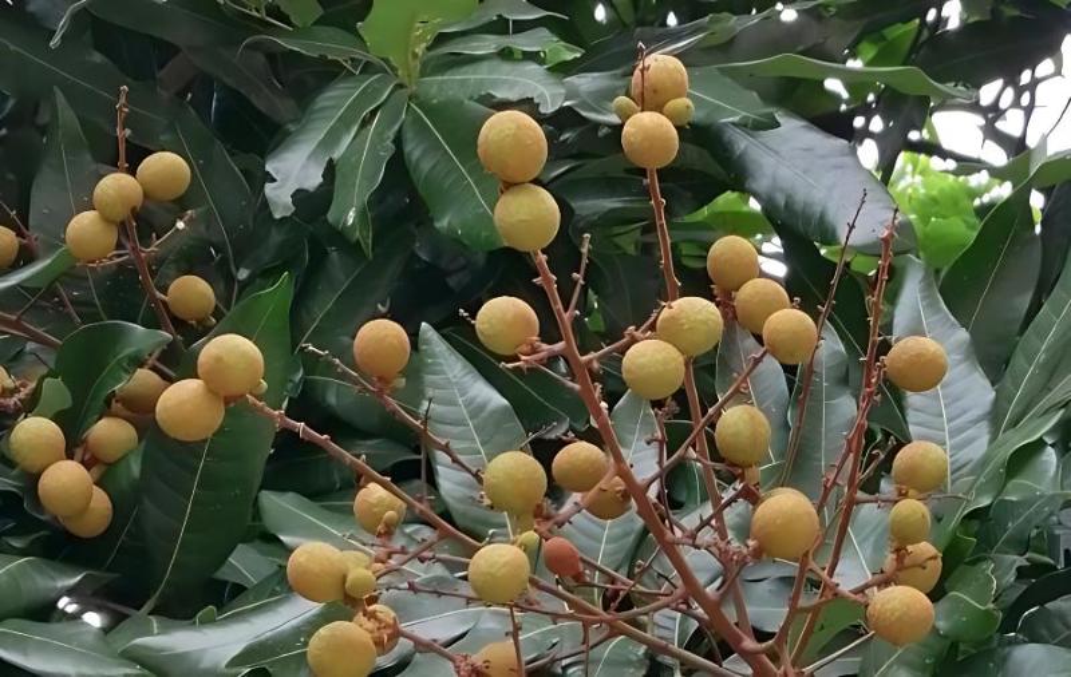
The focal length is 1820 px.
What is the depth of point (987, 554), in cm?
76.4
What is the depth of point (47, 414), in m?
0.833
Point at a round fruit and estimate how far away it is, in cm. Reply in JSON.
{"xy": [785, 525], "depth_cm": 63.0}
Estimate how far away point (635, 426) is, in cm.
83.6
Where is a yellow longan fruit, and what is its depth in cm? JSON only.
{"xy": [512, 146], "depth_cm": 61.6}
